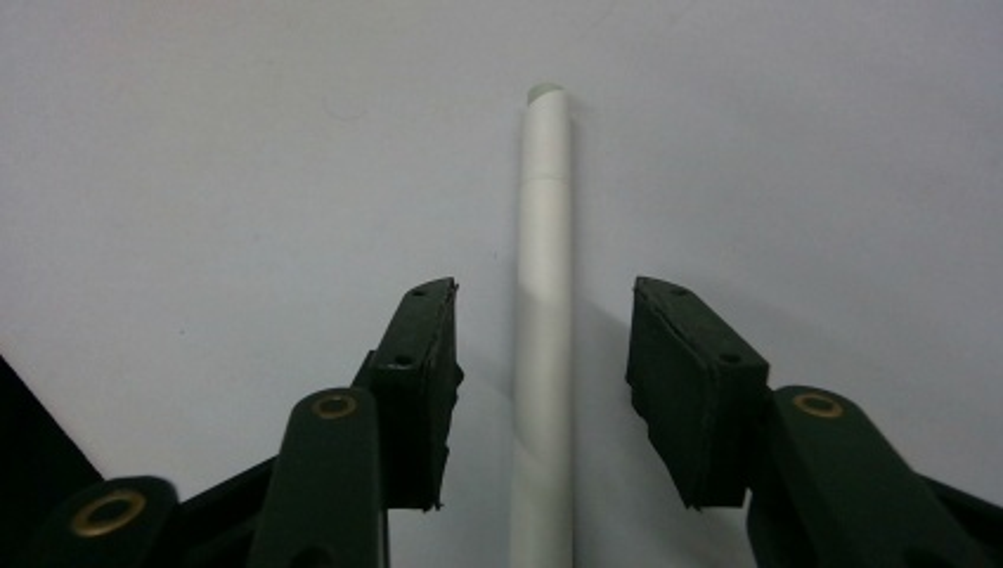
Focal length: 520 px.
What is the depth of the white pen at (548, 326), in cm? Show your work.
True span ≈ 1.2 cm
Endpoints: (516, 326), (571, 326)
Span in pixels = 571 - 516 = 55 px
Distance from the camera = focal length * true span / span in pixels = 520 * 1.2 / 55 = 11.3 cm
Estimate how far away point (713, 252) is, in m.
0.124
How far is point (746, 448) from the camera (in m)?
0.071
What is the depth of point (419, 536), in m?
0.112
